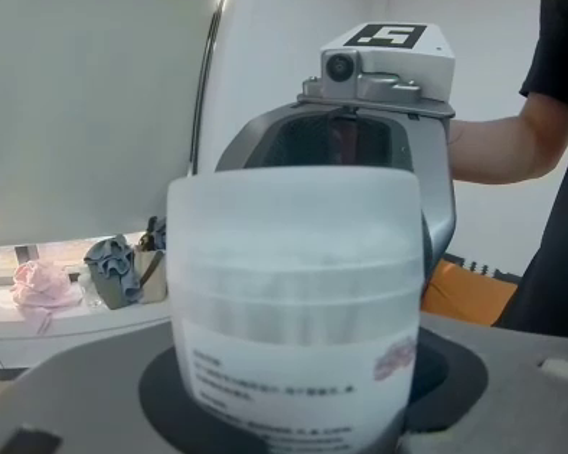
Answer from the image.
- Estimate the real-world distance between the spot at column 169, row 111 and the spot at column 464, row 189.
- Roughly 1677 mm.
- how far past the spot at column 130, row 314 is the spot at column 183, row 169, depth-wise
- Roughly 208 mm.
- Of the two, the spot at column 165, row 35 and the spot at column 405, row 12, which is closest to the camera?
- The spot at column 165, row 35.
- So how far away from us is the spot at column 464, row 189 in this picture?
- Roughly 978 mm.
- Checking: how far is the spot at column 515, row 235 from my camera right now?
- Roughly 782 mm.
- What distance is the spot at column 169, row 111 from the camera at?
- Roughly 976 mm.
